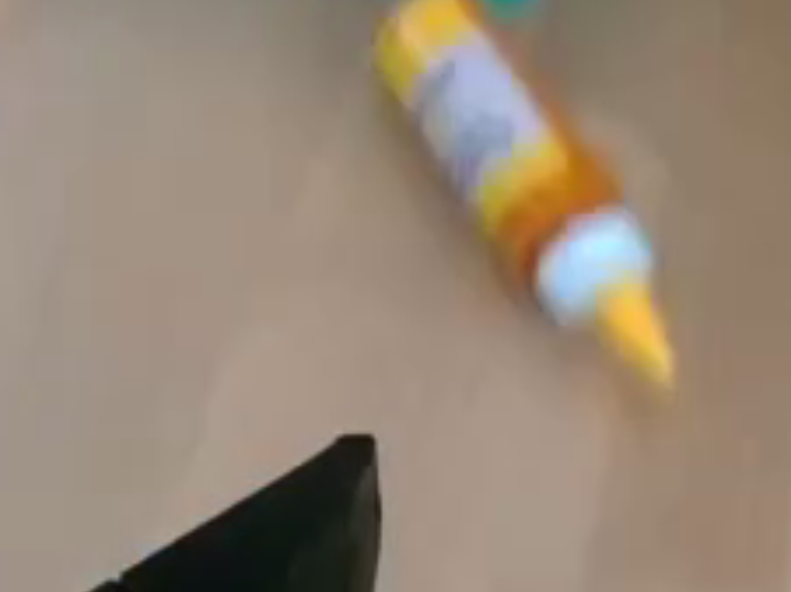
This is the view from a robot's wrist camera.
Prompt: How far does the yellow bottle extend at its longest?
Response: Looks like 12.1 centimetres.

Prompt: Is the yellow bottle more than 6 centimetres wide, edge to edge?
Response: no

Prompt: How far does the camera sit from the yellow bottle?
Response: Maybe 28.2 centimetres.

